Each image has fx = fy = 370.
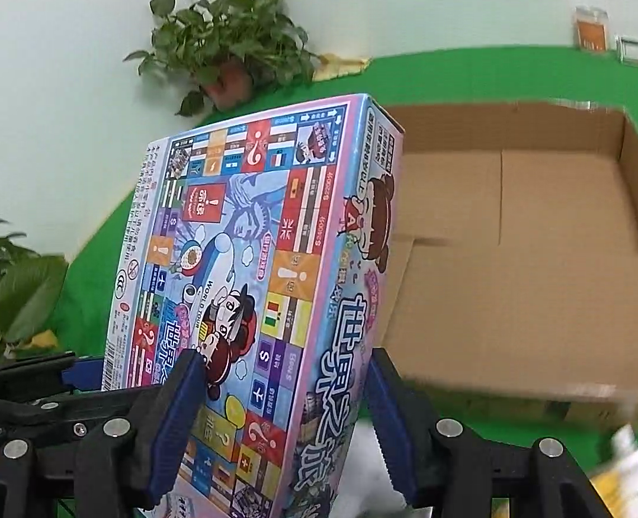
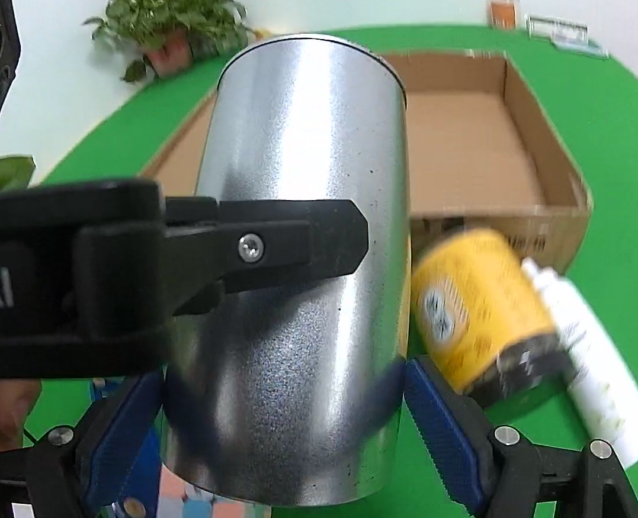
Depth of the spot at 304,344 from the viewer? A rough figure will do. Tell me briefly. I'd say 10 centimeters.
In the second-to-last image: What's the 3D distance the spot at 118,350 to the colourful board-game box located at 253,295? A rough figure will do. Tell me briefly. Straight line: 9 centimeters.
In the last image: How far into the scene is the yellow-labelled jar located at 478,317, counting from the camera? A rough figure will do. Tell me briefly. Somewhere near 19 centimeters.
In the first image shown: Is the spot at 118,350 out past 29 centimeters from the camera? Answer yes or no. No
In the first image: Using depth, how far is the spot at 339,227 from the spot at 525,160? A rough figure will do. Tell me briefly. Best guess: 40 centimeters.
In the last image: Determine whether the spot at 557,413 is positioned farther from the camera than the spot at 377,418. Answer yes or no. Yes
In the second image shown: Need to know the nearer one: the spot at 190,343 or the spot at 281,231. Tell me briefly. The spot at 281,231 is nearer the lens.
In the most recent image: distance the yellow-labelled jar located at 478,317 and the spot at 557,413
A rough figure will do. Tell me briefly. Just about 12 centimeters.
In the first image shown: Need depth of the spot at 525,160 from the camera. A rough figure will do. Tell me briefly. It's roughly 39 centimeters from the lens.
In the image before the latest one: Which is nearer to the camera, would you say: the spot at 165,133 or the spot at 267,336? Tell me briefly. The spot at 267,336.
